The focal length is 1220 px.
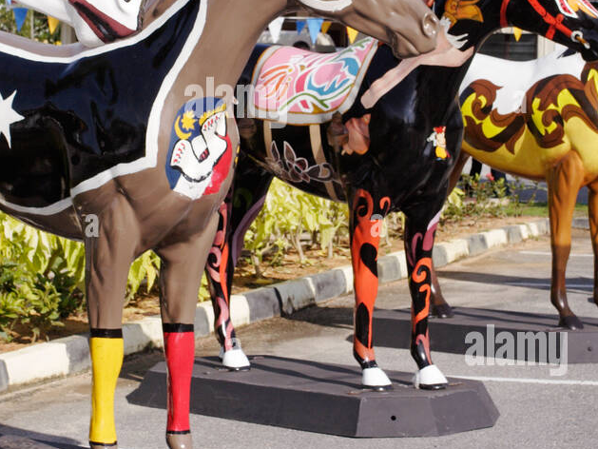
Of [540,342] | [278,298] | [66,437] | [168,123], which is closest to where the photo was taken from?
[168,123]

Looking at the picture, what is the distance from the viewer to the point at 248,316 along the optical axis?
29.7 feet

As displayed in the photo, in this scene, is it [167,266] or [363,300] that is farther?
[363,300]

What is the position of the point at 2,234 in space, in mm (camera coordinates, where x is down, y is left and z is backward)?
(69, 1997, -8155)

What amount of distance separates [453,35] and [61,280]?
130 inches

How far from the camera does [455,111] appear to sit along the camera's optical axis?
6358mm

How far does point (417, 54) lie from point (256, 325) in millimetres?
4840

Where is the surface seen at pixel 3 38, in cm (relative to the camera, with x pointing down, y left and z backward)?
(-74, 118, -478)

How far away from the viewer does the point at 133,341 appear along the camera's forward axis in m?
7.97

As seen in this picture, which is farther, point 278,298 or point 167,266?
point 278,298

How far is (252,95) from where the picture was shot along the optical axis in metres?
6.75

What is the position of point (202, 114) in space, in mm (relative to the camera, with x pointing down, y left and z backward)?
(-368, 322, -4079)

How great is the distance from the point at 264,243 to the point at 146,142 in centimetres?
657

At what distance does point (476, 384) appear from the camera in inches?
253

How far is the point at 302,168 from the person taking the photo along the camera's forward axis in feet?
21.9

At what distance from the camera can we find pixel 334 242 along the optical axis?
12.5m

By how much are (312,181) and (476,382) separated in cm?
137

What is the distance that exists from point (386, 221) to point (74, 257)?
5.29 metres

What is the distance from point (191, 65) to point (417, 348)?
270 centimetres

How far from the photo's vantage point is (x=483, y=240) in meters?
13.2

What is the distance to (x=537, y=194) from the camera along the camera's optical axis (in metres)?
18.2

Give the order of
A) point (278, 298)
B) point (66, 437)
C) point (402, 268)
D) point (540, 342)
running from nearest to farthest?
point (66, 437)
point (540, 342)
point (278, 298)
point (402, 268)

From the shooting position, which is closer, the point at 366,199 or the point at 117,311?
the point at 117,311
